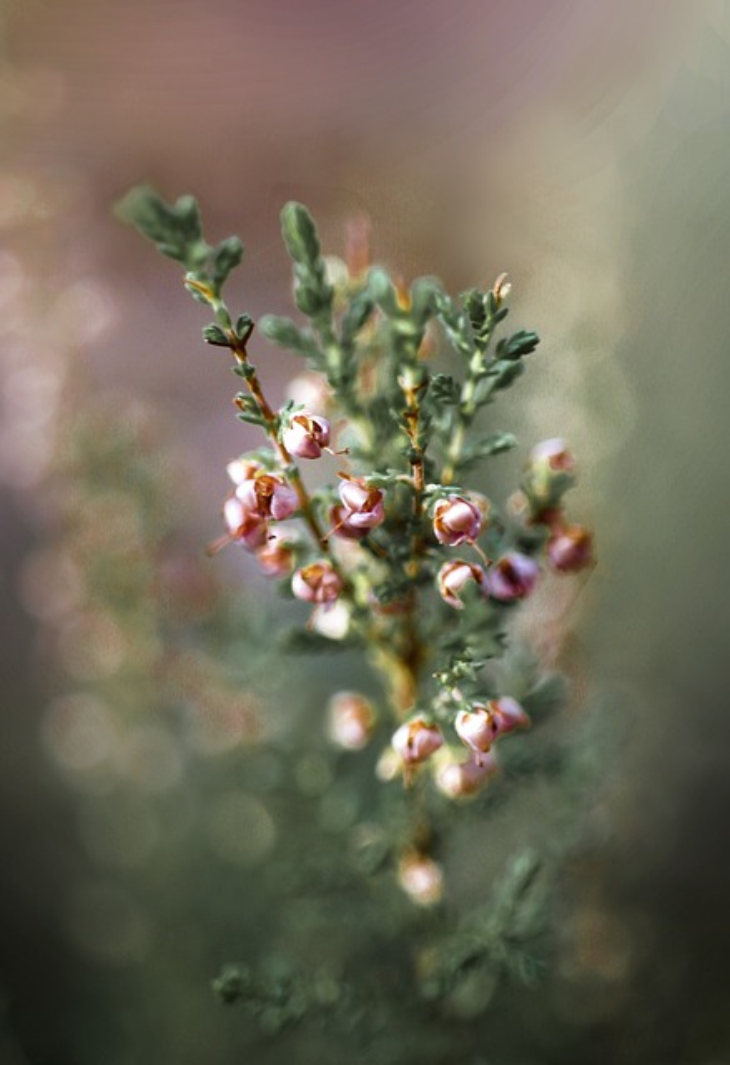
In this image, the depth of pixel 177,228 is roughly 9.0 centimetres.
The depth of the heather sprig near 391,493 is 10.1 centimetres.
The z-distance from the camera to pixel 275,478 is 9.5 centimetres.
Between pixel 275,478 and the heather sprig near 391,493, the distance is 1.0 centimetres.
